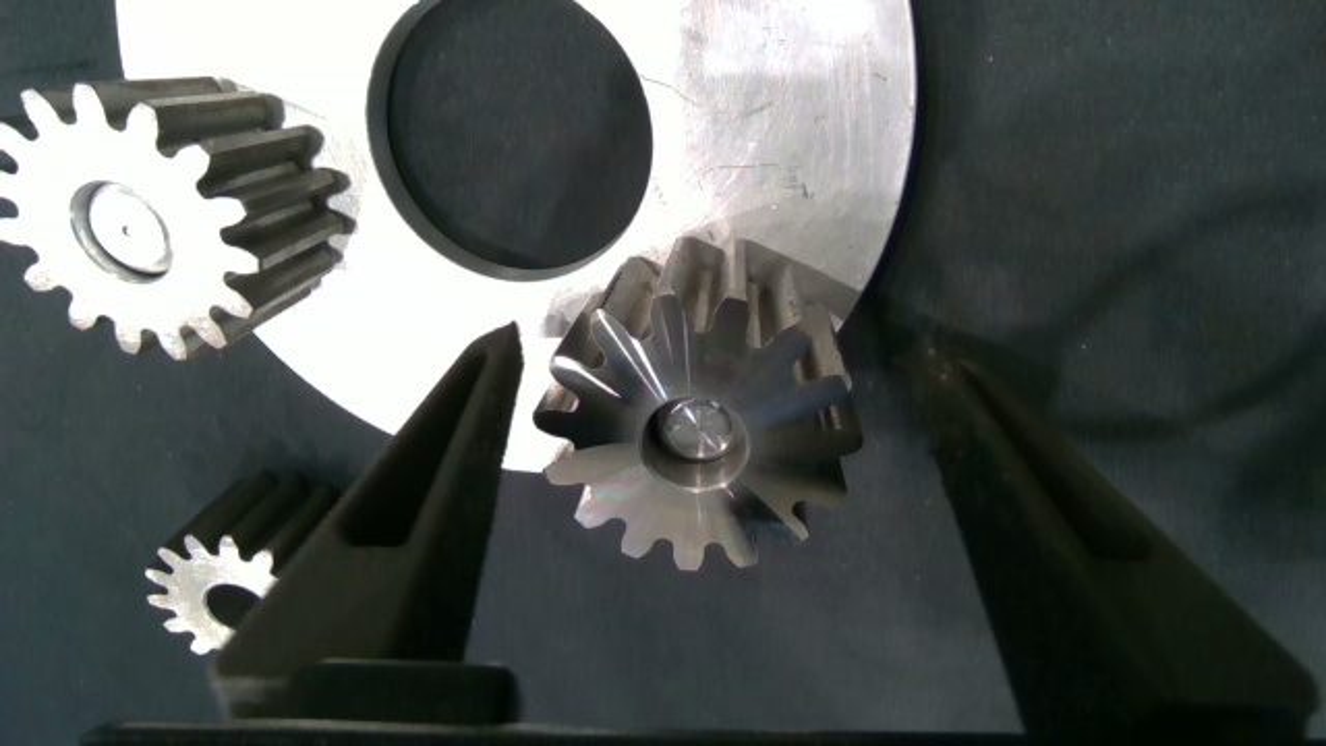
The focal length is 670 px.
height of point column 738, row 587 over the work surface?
Approximately 0.0 cm
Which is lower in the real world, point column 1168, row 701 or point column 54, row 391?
Point column 54, row 391
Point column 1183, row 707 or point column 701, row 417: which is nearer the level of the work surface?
Point column 701, row 417
